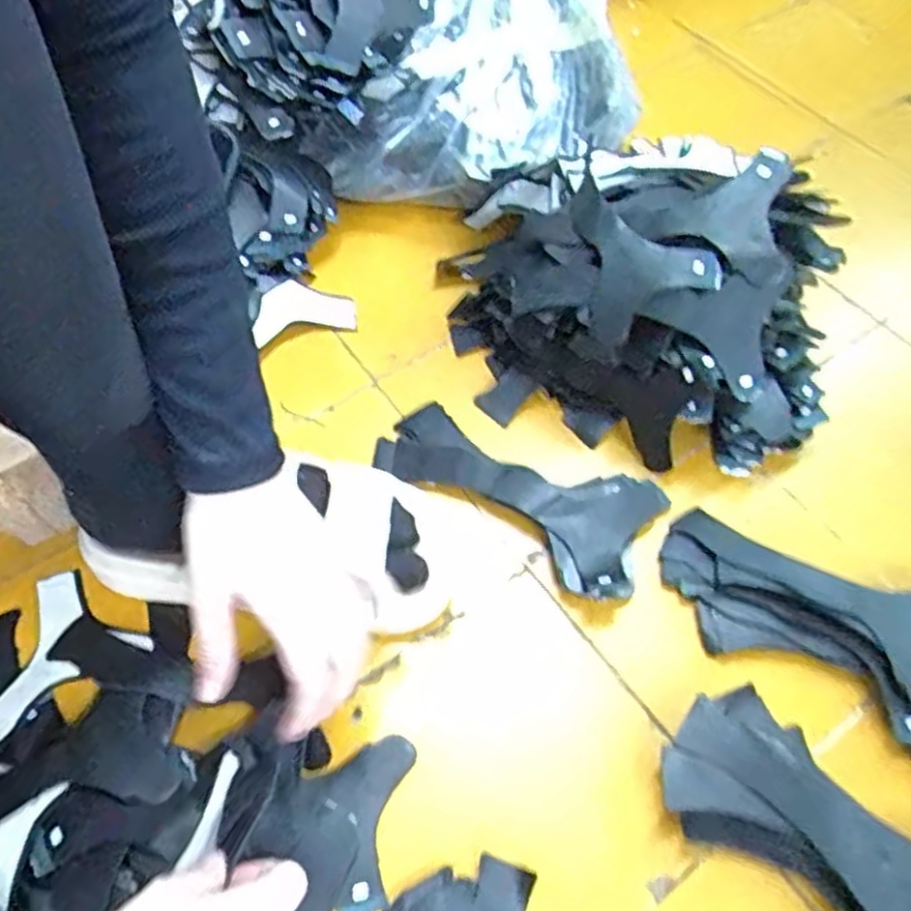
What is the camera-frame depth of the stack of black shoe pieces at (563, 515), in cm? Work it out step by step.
Edges: (374, 450), (631, 544)
Physical size across the view ≈ 20.1 cm
Apparent size = sqrt((631 - 374)^2 + (544 - 450)^2) = 274 px
Focal length ≈ 740 px
Distance from the camera = focal length * physical size / apparent size = 740 * 20.1 / 274 = 54.3 cm
